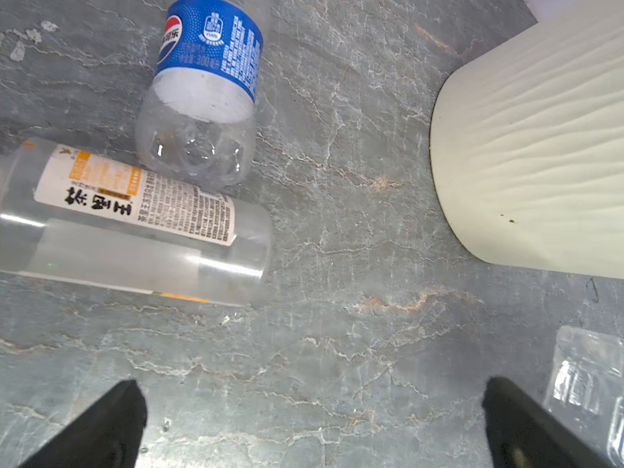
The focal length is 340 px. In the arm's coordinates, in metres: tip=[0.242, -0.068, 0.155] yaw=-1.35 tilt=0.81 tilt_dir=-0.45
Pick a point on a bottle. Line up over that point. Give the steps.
Bottle: pixel (67, 215)
Spot straight below the gripper: (175, 321)
Error right in the image ~ -0.059 m
Error up in the image ~ 0.054 m
Image right, in the arm's axes = (cos(yaw), sin(yaw)) = (cos(-1.35), sin(-1.35)) = (0.219, -0.976)
Image up, in the arm's axes = (-sin(yaw), cos(yaw)) = (0.976, 0.219)
Move = error right * image right + error up * image up = -0.059 * (0.219, -0.976) + 0.054 * (0.976, 0.219) = (0.040, 0.069) m
Target = tip + move = (0.242, -0.068) + (0.040, 0.069) = (0.282, 0.001) m
Distance to move = sqrt(0.040**2 + 0.069**2) = 0.080 m
Lined up before the move (within 0.02 m)? 0.080 >= 0.02, so no
